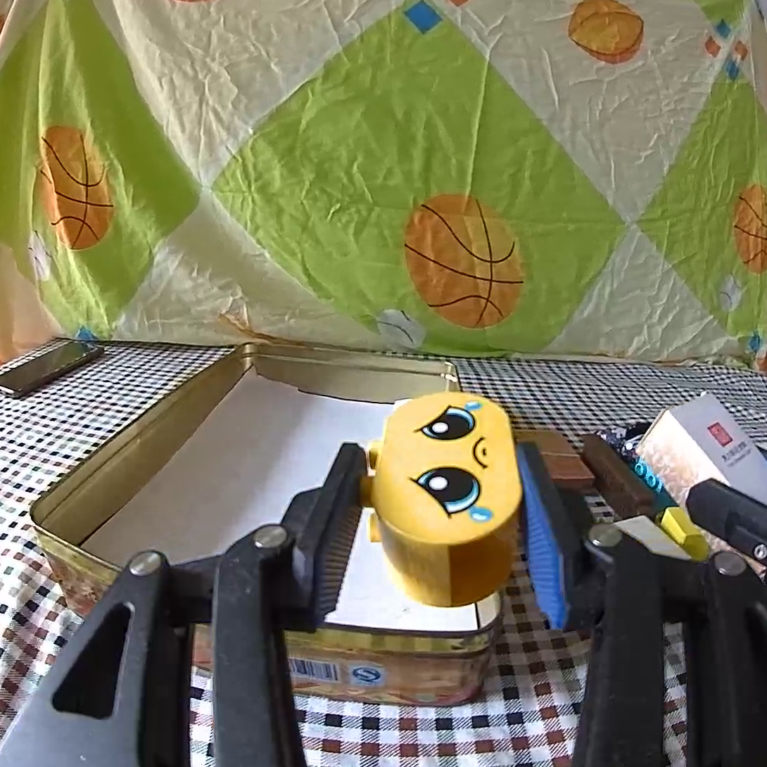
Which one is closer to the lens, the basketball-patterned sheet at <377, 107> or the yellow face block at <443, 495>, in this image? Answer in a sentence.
Between the basketball-patterned sheet at <377, 107> and the yellow face block at <443, 495>, the one that comes first in depth is the yellow face block.
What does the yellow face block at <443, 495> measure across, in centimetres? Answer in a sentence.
The breadth of the yellow face block at <443, 495> is about 3.6 cm.
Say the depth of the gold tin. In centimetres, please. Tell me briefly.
The gold tin sits 11.0 cm from the camera.
